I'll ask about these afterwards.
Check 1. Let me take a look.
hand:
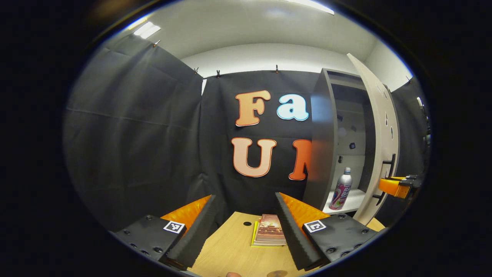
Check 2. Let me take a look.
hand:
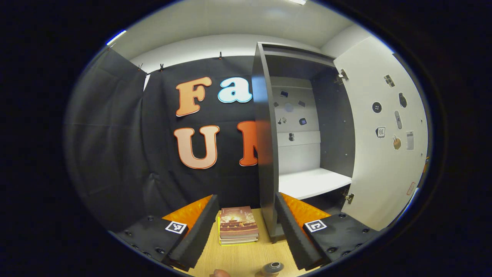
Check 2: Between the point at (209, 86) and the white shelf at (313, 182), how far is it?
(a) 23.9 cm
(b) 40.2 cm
a
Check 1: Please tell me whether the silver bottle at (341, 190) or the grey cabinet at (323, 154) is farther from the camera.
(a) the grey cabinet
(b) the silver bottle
a
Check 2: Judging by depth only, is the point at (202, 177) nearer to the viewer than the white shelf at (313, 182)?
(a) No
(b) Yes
a
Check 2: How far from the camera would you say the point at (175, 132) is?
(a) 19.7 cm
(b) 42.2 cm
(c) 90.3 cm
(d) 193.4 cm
a
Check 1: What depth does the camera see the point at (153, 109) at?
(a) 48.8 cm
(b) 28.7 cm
a
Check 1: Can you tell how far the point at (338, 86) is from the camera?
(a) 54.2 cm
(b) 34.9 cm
b
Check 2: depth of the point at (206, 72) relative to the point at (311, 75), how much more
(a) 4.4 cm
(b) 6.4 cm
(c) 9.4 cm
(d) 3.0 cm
b
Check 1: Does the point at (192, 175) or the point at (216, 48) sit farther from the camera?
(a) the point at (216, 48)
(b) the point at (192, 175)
a
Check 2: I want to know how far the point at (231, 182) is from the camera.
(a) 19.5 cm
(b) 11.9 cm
a
